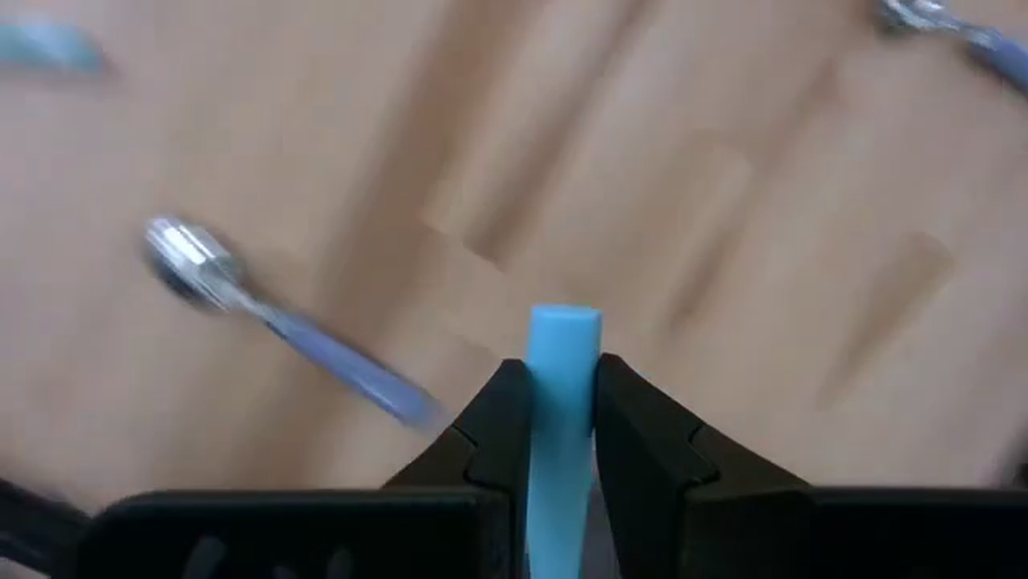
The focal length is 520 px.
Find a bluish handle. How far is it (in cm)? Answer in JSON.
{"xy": [402, 399], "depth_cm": 26.4}
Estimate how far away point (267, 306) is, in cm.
25.5
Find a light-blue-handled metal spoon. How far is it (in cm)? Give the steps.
Pixel: (198, 267)
Opposite edges: (147, 229), (420, 428)
Size in the image = sqrt((420 - 147)**2 + (428 - 229)**2) = 338 px
True size ~ 16.3 cm
Distance = focal length * true size / size in the image = 520 * 16.3 / 338 = 25.1 cm
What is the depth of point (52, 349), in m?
0.25
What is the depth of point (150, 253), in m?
0.25
